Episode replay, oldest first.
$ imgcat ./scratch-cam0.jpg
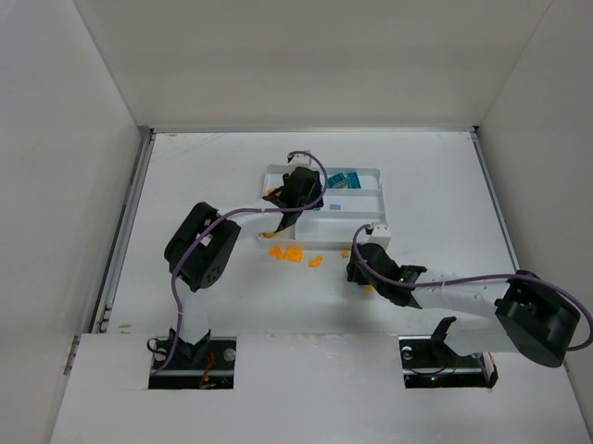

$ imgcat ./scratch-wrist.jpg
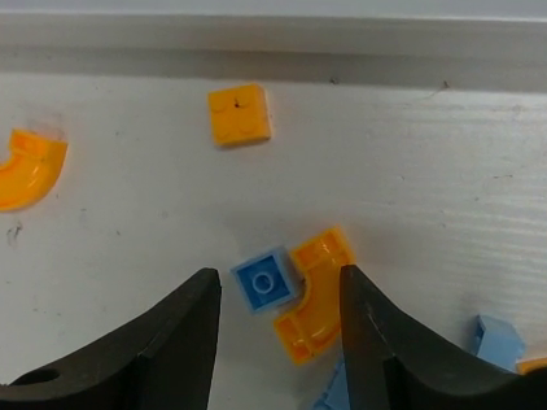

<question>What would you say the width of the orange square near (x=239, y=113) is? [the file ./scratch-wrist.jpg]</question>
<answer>2 centimetres</answer>
